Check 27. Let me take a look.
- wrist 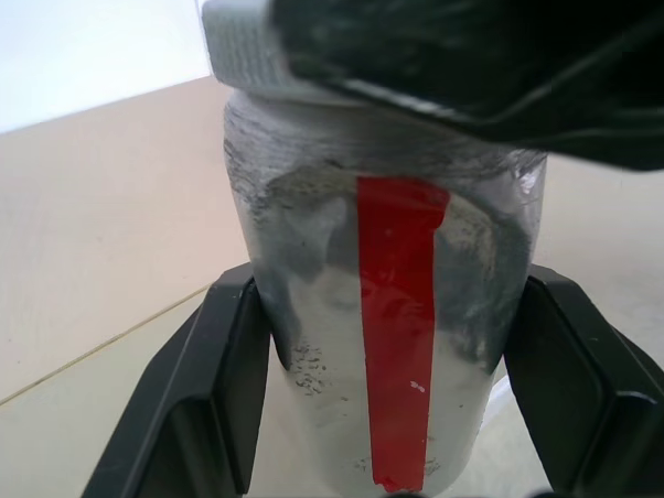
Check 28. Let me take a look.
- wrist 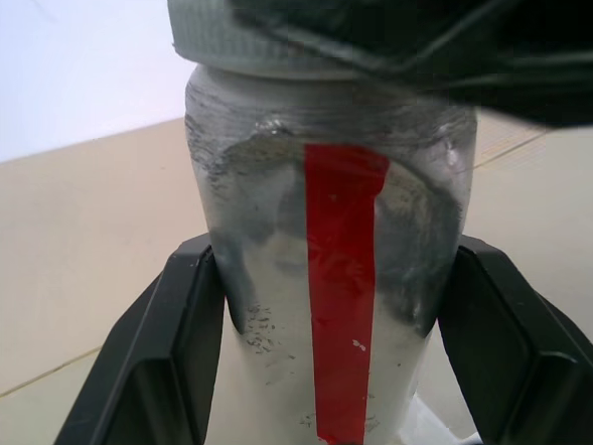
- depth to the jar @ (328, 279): 7 cm
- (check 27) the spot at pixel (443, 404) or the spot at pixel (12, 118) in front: the spot at pixel (443, 404)
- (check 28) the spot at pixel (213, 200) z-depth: 7 cm
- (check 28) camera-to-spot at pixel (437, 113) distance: 6 cm
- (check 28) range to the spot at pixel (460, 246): 8 cm
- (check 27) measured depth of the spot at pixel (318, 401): 9 cm
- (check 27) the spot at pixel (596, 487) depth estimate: 6 cm
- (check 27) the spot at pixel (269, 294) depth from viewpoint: 8 cm
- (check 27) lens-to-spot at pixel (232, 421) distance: 7 cm
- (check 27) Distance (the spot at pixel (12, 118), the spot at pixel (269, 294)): 62 cm
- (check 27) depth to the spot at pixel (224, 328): 7 cm
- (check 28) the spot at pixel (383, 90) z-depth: 6 cm
